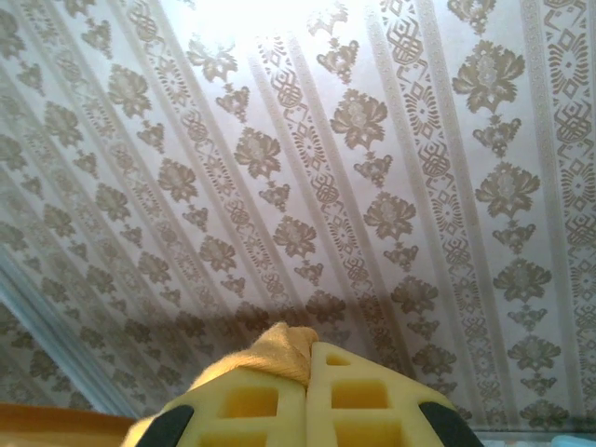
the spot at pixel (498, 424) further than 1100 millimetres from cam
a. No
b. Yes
a. No
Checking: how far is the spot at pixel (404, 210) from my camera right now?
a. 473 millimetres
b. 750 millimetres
a. 473 millimetres
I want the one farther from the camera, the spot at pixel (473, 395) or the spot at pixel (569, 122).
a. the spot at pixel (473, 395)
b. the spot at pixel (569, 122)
a. the spot at pixel (473, 395)
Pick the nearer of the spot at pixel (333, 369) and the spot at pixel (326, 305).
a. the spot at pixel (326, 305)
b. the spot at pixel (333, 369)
b. the spot at pixel (333, 369)
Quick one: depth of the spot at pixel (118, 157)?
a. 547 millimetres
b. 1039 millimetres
a. 547 millimetres
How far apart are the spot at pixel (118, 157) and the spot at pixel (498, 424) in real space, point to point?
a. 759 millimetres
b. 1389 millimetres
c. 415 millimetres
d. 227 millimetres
a. 759 millimetres
